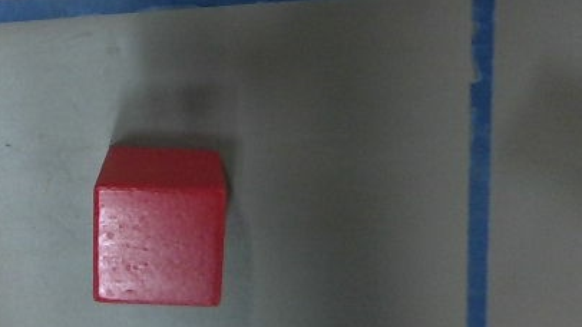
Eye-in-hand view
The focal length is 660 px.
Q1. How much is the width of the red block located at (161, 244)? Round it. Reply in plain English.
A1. For the red block located at (161, 244), the width is 5 centimetres.

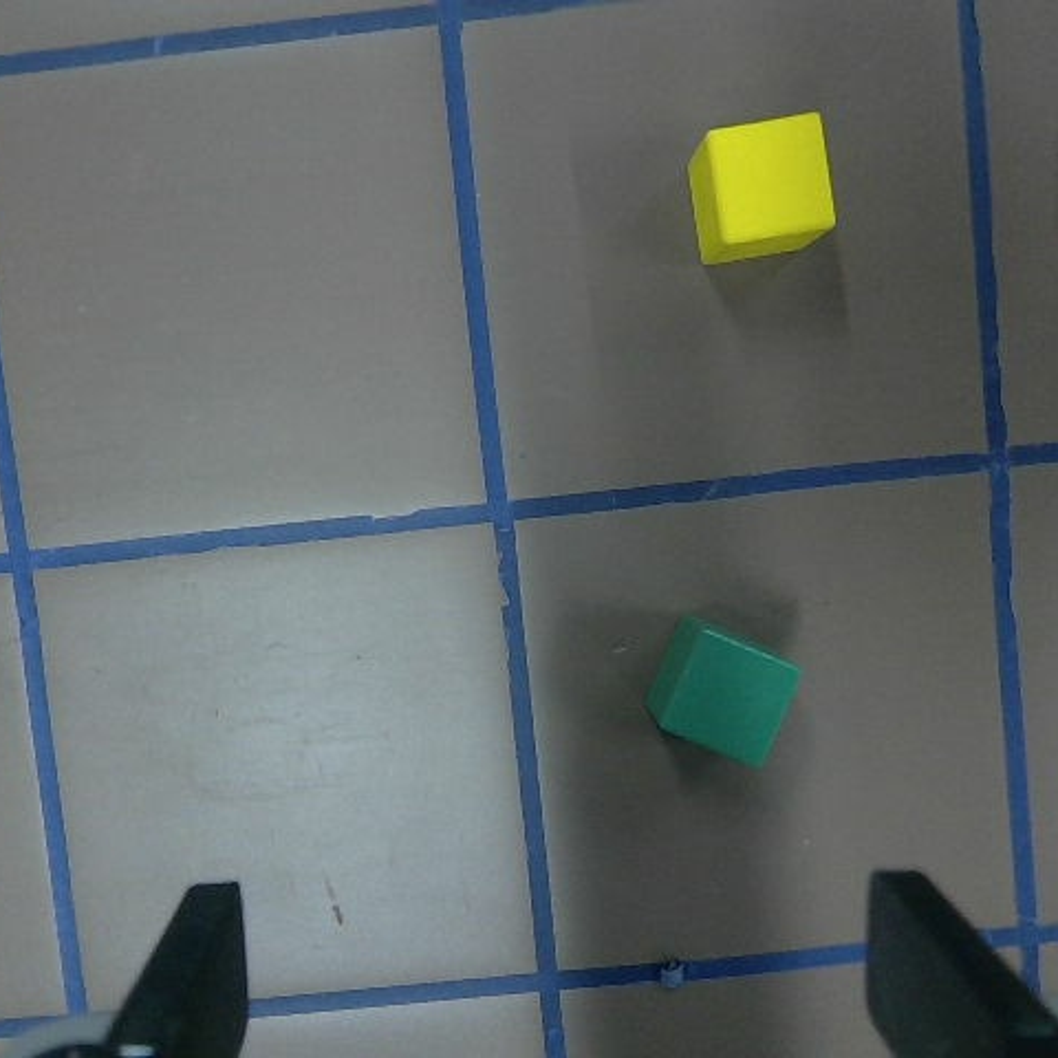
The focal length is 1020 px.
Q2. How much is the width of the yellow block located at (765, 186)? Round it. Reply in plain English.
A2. For the yellow block located at (765, 186), the width is 6 centimetres.

